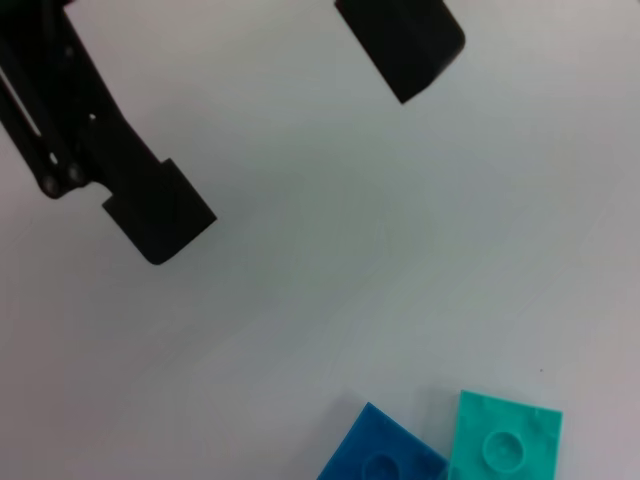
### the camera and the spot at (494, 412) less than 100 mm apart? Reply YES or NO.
NO

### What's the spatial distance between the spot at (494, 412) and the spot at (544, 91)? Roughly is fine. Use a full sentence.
The spot at (494, 412) and the spot at (544, 91) are 126 mm apart.

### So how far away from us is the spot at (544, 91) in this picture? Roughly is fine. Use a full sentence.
The distance between the lens and the spot at (544, 91) is 240 mm.

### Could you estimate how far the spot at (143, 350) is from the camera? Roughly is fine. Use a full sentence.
The z-distance from the camera to the spot at (143, 350) is 238 mm.

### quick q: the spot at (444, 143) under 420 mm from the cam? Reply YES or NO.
YES

